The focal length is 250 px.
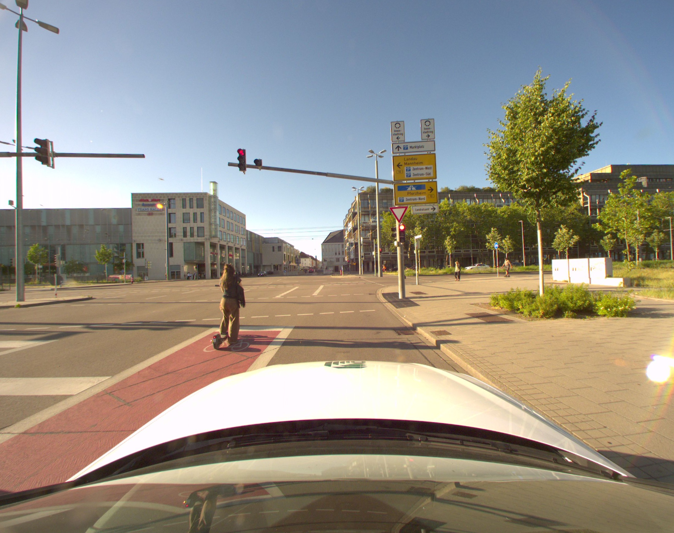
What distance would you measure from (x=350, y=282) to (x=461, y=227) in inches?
1602

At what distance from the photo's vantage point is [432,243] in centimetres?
6736

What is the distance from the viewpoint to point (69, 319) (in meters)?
7.87

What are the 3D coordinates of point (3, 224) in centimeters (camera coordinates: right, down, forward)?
(-7788, -915, 5810)

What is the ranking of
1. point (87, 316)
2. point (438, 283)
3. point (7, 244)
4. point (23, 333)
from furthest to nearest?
point (7, 244), point (438, 283), point (87, 316), point (23, 333)

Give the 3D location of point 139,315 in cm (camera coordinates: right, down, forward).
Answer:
(-662, 164, 825)

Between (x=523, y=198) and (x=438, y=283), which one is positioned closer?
(x=523, y=198)

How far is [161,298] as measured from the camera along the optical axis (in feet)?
44.4

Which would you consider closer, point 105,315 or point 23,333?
point 23,333

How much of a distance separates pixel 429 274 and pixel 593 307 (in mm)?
23201

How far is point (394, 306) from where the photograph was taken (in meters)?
9.13

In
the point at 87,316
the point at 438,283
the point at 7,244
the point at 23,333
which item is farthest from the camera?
the point at 7,244

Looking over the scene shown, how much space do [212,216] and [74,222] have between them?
3121 cm

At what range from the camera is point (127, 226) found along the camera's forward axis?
6045 cm

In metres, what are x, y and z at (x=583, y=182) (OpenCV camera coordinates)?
(6.55, -2.20, 6.83)

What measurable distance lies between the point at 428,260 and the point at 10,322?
239 feet

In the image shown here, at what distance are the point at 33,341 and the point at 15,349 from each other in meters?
0.63

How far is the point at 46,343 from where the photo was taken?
531cm

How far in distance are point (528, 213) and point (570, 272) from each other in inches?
454

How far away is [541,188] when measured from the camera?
7.15 meters

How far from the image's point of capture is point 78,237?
195 feet

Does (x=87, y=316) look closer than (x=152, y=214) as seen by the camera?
Yes

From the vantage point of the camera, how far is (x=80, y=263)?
59.5m
